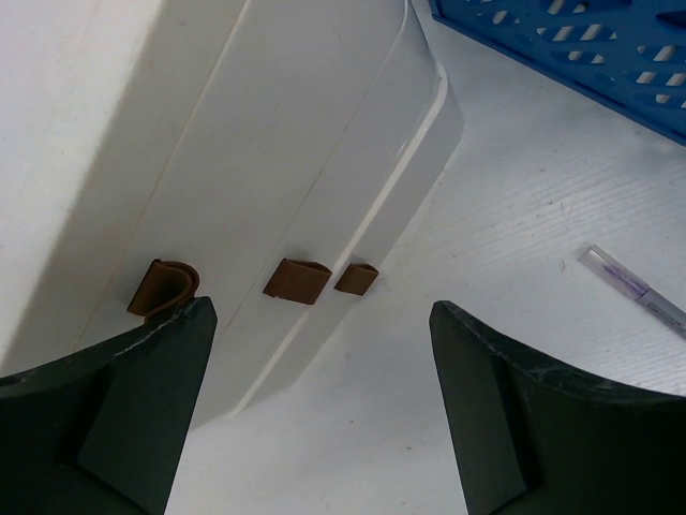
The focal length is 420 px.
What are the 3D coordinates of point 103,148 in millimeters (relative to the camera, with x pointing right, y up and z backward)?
(-53, 26, -96)

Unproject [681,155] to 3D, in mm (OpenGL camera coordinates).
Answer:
(206, 63, -248)

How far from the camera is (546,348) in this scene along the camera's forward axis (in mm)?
277

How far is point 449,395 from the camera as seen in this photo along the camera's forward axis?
5.02 inches

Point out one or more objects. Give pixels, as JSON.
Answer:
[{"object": "white drawer box", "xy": [300, 161]}]

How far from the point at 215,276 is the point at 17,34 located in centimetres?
9.1

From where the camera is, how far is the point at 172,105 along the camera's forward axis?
102mm

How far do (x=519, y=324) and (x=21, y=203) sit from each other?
0.277m

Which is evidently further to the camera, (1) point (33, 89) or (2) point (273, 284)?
(2) point (273, 284)

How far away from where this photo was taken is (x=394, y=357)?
0.319 m

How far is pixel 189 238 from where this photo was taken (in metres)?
0.135

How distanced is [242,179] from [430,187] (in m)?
0.197

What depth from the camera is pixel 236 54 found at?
0.107 metres

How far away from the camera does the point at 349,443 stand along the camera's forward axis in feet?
1.096

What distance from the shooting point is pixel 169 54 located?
3.71 inches

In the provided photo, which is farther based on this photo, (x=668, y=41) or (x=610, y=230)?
(x=610, y=230)

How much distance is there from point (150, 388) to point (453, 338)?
3.24 inches

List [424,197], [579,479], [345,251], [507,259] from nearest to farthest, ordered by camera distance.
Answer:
[579,479]
[345,251]
[507,259]
[424,197]
